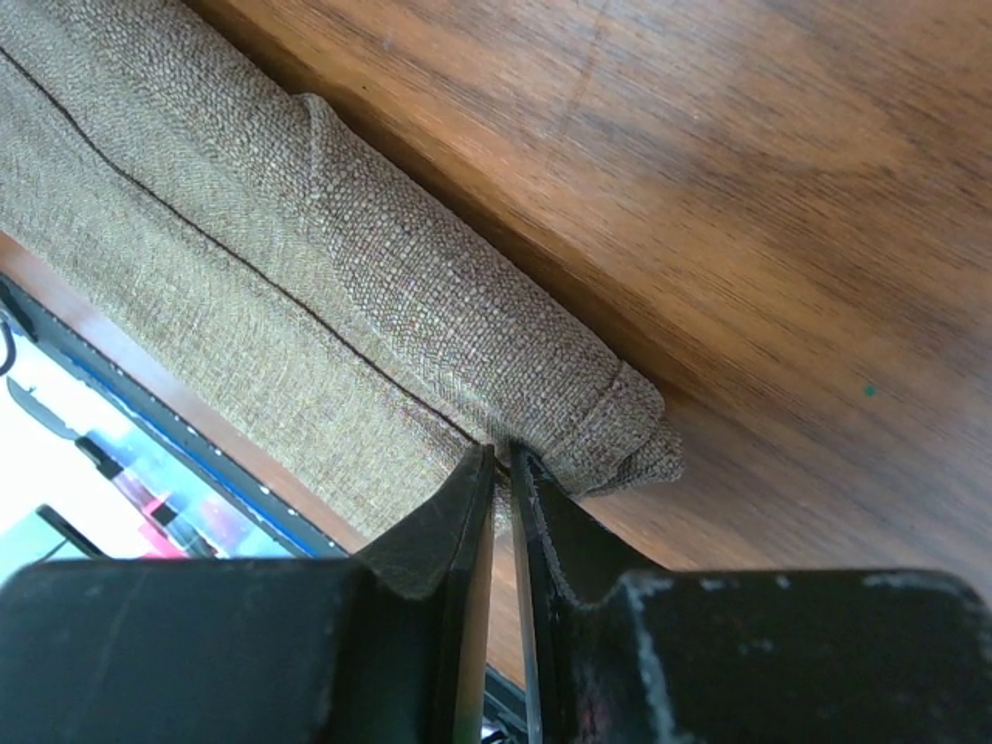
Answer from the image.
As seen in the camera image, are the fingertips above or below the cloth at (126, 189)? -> below
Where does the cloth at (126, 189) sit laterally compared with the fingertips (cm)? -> left by 10.3 centimetres
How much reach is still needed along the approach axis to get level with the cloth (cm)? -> approx. 6.4 centimetres
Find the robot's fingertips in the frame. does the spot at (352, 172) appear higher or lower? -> higher
